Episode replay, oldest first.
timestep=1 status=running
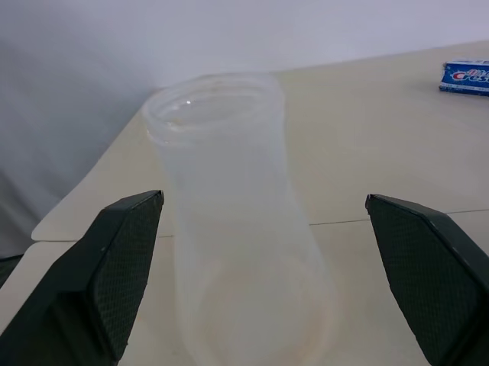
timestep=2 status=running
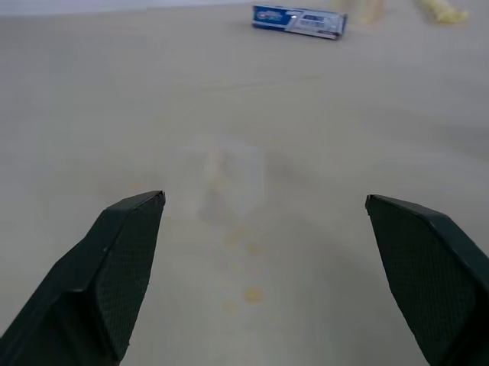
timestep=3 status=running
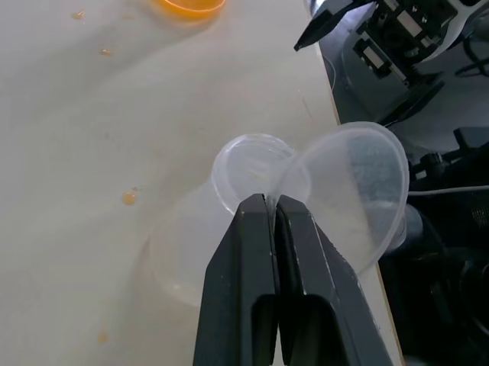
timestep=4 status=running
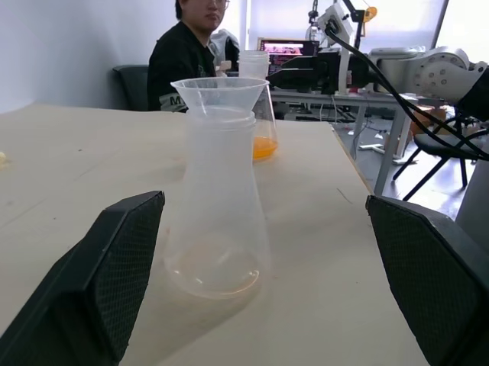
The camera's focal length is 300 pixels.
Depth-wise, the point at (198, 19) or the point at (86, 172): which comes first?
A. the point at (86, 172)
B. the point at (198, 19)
A
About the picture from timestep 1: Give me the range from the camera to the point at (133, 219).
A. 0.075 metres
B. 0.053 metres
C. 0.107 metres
A
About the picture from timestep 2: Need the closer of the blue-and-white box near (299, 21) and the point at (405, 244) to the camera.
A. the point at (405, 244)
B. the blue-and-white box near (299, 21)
A
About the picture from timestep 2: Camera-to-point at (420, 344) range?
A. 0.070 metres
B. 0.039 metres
A
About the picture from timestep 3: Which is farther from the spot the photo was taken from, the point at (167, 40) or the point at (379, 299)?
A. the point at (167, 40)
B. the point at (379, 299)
A
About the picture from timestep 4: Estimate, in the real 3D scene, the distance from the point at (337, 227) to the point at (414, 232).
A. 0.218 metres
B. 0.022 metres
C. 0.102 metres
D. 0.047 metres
A
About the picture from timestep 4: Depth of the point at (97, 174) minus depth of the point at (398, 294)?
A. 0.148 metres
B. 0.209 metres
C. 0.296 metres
C
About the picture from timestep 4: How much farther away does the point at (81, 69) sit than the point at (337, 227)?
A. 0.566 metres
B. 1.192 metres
A
